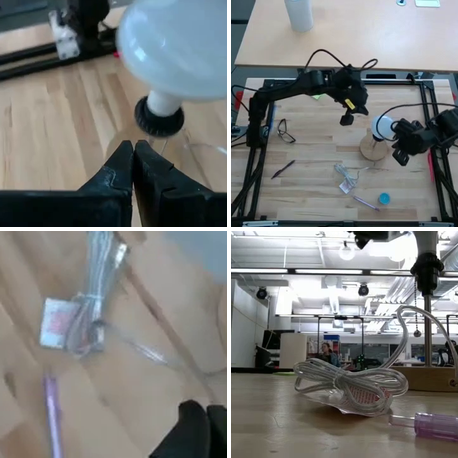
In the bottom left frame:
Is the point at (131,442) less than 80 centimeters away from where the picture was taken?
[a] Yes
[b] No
a
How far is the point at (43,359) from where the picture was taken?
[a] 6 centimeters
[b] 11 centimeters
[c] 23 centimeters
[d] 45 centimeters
d
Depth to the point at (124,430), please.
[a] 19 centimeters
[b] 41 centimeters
b
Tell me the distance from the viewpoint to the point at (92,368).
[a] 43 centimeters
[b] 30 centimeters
a
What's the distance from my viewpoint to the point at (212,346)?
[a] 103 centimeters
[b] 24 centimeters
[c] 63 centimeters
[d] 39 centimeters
d
